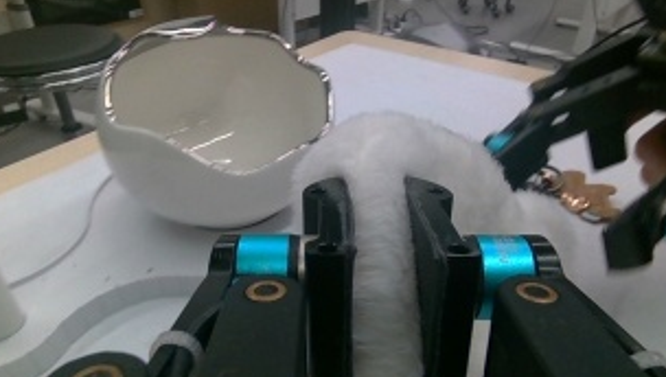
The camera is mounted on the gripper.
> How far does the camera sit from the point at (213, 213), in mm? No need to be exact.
261 mm
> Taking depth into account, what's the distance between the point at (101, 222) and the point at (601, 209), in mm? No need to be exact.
339 mm
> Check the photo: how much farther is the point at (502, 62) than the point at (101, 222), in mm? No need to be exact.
311 mm
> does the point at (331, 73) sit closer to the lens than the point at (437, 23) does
Yes
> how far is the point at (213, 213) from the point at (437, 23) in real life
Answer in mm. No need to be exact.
3387 mm
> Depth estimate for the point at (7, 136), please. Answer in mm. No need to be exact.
1811 mm
